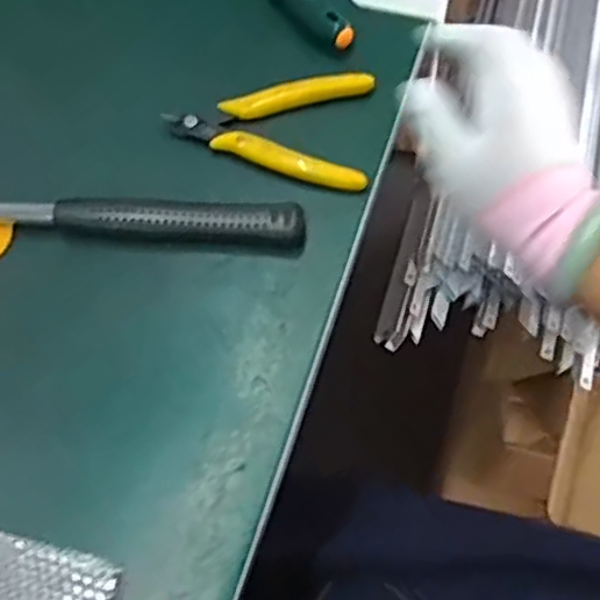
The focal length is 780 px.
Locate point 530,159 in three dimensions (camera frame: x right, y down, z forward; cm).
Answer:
(11.9, -7.2, 40.0)

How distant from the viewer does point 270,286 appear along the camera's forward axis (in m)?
0.416

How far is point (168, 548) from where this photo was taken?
35.7 centimetres

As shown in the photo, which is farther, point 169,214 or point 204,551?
point 169,214

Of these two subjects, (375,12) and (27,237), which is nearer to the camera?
(27,237)

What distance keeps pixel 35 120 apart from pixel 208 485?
24.9cm

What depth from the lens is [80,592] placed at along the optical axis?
0.345 meters

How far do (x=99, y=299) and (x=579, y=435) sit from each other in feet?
1.221

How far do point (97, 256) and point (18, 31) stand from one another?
19.1 centimetres

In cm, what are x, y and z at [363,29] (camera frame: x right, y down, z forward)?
(4.0, -17.1, 48.8)

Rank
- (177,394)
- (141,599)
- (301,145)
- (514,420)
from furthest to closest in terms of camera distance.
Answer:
1. (514,420)
2. (301,145)
3. (177,394)
4. (141,599)

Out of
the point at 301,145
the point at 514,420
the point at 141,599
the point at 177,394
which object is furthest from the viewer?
the point at 514,420

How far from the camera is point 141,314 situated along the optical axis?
0.407 metres

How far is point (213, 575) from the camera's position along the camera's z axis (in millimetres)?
353

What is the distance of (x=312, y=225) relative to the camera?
0.430 metres

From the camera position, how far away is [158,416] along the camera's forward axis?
1.272ft

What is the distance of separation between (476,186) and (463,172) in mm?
10

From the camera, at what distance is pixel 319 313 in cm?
41.3

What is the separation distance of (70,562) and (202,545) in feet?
0.191

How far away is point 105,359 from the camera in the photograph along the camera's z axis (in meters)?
0.398

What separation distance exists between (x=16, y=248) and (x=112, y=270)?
56 millimetres

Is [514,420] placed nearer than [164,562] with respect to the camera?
No

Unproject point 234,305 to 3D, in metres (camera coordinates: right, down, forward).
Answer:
(-0.034, 0.003, 0.411)
